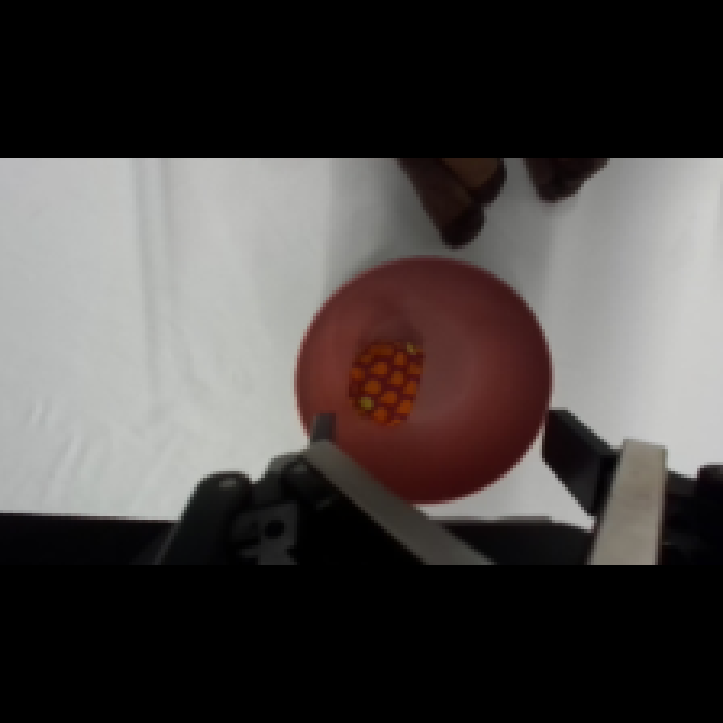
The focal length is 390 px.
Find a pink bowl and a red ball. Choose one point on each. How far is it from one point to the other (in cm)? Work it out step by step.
Pink bowl: at (485, 346), depth ≈ 30.2 cm
Red ball: at (385, 379), depth ≈ 29.8 cm
Difference across the image ≈ 8.1 cm
Depth difference = 30.2 − 29.8 = 0.4 cm
Total distance = √(difference across the image² + depth difference²) = √(8.1² + 0.4²) = 8.1 cm
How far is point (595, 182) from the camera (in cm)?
28.5
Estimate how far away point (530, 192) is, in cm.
28.8
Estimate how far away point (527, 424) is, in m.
0.283
